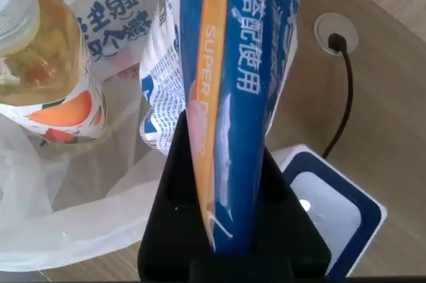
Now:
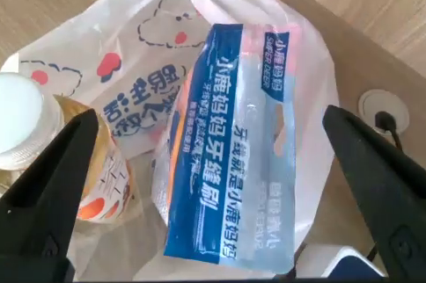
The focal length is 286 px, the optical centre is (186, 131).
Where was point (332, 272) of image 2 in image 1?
[288, 165]
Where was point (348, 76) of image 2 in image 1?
[304, 0]
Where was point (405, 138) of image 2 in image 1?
[354, 58]
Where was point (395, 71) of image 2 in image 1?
out of view
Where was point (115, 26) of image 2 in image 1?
out of view
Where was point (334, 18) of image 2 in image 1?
out of view
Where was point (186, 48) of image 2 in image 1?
out of view
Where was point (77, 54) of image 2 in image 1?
out of view
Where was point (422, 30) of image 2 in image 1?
out of view
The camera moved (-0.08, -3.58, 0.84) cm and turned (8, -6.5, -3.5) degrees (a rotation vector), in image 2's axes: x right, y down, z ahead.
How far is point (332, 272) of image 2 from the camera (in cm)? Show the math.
In image 1: (288, 165)
Lens distortion: small
With the camera's turn undone = (288, 165) rotated by (-8, 6.5, 3.5) degrees = (326, 217)
Disparity in y = 217 - 272 = -55 px
Pixels from centre = 217 - 131 = 86 px
Depth = (focal length × move down - pixels from centre × move ahead) / disparity = (286 × (-3.58) - 86 × 0.84) / (-55) = (-1023.88 - 72.24) / (-55) = -1096.12 / (-55) = 19.9 cm
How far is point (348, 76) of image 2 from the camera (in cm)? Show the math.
In image 1: (304, 0)
Lens distortion: small
With the camera's turn undone = (304, 0) rotated by (-8, 6.5, 3.5) degrees = (343, 48)
Disparity in y = 48 - 76 = -28 px
Pixels from centre = 48 - 131 = -83 px
Depth = (focal length × move down - pixels from centre × move ahead) / disparity = (286 × (-3.58) - (-83) × 0.84) / (-28) = (-1023.88 - (-69.72)) / (-28) = -954.16 / (-28) = 34.1 cm
